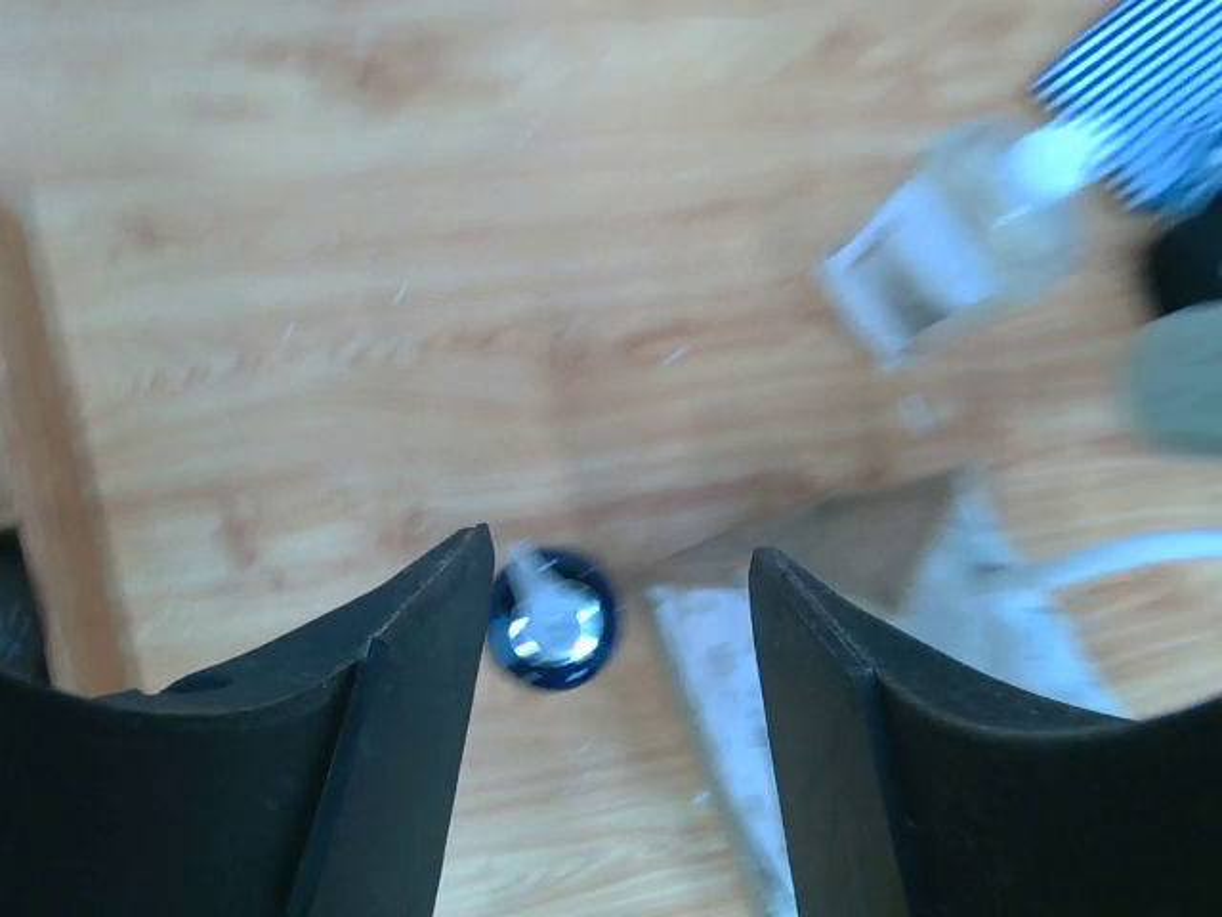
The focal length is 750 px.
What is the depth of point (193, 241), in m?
0.416
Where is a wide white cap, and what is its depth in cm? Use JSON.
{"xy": [1054, 161], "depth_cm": 29.2}
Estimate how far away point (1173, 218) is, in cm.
51.1
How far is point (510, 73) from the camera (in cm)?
46.0
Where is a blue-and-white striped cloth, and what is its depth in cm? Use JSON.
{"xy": [1142, 75], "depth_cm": 50.8}
